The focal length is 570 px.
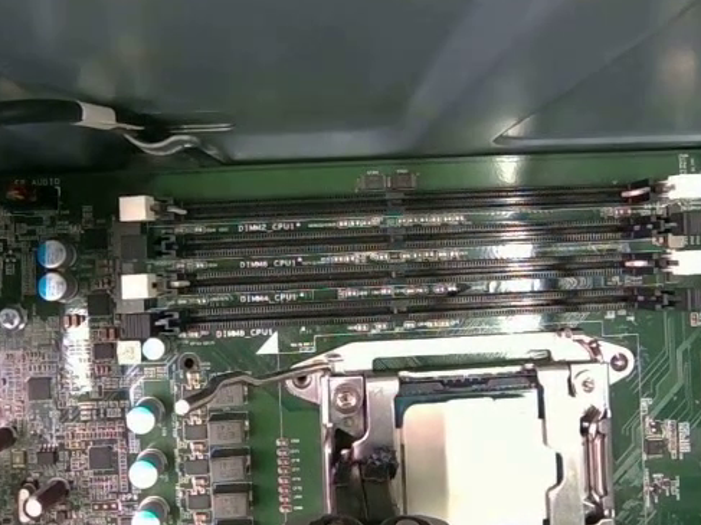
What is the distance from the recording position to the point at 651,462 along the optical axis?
17.6cm

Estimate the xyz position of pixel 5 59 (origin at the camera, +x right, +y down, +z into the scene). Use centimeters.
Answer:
(-5.7, -3.3, 9.0)

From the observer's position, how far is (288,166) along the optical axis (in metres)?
0.17

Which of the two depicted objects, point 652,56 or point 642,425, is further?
point 642,425

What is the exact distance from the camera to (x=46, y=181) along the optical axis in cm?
16.2

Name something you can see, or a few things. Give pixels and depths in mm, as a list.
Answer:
- cpu (465, 450): 163 mm
- green board (49, 384): 160 mm

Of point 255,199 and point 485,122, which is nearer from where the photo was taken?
point 485,122

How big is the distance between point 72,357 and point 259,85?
102 millimetres

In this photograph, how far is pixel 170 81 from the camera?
0.11m

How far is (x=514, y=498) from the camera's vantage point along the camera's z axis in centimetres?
16.4

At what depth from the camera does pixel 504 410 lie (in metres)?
0.16

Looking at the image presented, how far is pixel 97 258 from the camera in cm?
16.2

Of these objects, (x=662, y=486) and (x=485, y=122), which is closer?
(x=485, y=122)

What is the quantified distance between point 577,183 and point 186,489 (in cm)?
14.6

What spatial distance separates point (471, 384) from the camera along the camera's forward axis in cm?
16.4

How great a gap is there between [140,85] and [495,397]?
0.12 meters

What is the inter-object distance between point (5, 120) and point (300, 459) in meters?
0.12

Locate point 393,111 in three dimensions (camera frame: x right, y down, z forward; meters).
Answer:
(0.010, -0.035, 0.132)
